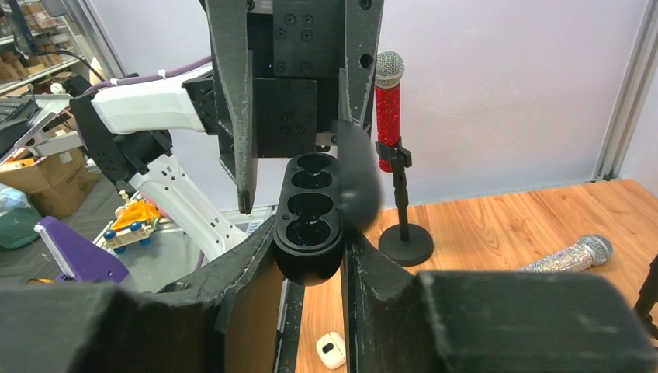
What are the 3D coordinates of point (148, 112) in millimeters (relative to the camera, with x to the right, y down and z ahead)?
(-203, -83, 379)

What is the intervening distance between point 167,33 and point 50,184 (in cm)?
267.9

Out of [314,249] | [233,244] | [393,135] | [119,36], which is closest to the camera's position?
[314,249]

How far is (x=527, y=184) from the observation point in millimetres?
801

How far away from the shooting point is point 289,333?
577 millimetres

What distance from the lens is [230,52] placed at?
6.53 inches

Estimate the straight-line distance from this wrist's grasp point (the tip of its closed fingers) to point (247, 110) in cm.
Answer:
6.1

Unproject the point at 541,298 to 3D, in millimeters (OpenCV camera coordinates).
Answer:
(21, 11, 33)

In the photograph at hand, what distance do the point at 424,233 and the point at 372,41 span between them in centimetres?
56.4

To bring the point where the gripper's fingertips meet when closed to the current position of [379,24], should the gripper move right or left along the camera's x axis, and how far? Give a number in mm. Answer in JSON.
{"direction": "right", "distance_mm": 35}

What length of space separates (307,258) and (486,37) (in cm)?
67.9

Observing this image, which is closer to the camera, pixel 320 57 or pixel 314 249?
pixel 314 249

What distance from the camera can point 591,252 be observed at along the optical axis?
0.538 m

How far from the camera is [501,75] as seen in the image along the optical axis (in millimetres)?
664

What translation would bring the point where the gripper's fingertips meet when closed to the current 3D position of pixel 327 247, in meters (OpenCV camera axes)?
(0.006, 0.002, -0.046)

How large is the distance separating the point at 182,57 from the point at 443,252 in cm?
65.2

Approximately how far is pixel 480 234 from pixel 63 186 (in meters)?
3.193

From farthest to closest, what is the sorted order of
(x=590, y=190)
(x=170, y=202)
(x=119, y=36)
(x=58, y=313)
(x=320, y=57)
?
(x=590, y=190) → (x=119, y=36) → (x=170, y=202) → (x=320, y=57) → (x=58, y=313)

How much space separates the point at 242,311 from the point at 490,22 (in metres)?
0.706

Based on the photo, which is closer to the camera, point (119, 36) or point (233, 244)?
point (233, 244)

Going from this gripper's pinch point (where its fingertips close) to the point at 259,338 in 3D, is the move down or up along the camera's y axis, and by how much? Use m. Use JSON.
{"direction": "down", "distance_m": 0.026}

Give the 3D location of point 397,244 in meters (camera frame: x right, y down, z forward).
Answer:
(0.145, 0.120, 0.672)

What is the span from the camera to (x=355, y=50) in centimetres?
17.4

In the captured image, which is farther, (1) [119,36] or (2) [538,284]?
(1) [119,36]

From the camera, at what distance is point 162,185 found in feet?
1.571

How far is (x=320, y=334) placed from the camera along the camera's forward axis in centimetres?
56.0

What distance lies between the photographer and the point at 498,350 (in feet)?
0.097
